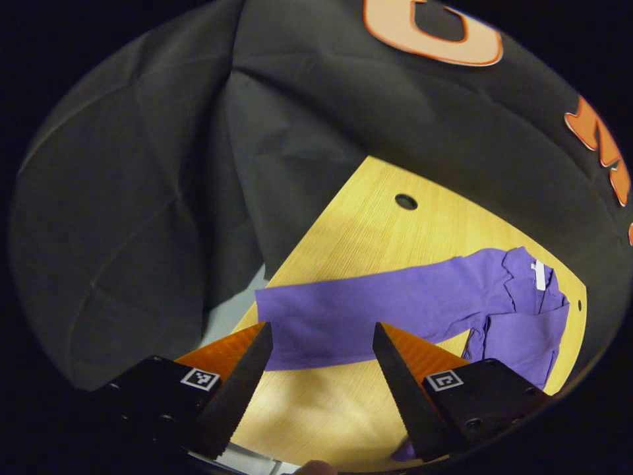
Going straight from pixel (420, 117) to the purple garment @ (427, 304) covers 438 mm.
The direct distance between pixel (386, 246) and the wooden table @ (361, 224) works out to 72 mm.
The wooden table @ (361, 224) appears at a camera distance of 416 mm.
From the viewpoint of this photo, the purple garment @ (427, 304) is 302 mm away.
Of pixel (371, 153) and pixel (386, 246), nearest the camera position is pixel (386, 246).
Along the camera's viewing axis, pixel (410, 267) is 350 mm out.
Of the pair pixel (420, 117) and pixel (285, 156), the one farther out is pixel (285, 156).
